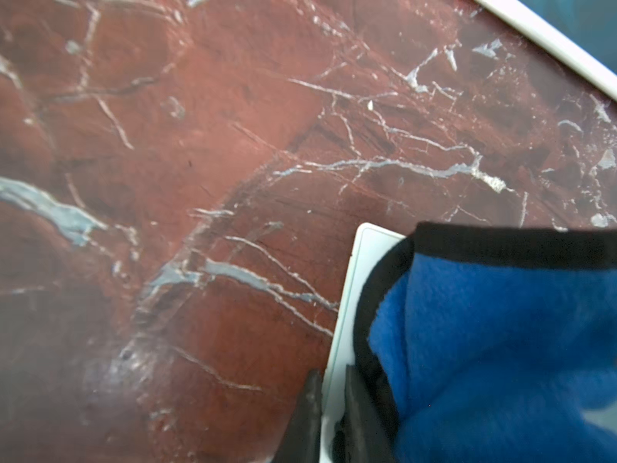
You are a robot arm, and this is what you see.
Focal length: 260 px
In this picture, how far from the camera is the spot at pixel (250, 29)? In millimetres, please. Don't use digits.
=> Ninety-three millimetres
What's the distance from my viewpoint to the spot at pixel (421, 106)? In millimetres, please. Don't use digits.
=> One hundred five millimetres
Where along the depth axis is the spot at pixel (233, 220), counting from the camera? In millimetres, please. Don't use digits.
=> Ninety-two millimetres
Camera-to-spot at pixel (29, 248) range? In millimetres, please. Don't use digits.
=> Eighty-two millimetres
